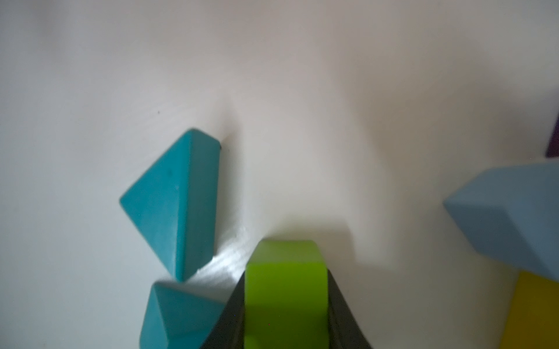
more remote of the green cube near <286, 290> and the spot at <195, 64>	spot at <195, 64>
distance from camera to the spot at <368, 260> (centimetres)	9.8
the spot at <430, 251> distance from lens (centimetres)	9.7
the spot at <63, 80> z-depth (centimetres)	10.8
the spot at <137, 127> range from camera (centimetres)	10.4
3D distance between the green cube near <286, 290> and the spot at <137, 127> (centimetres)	10.5
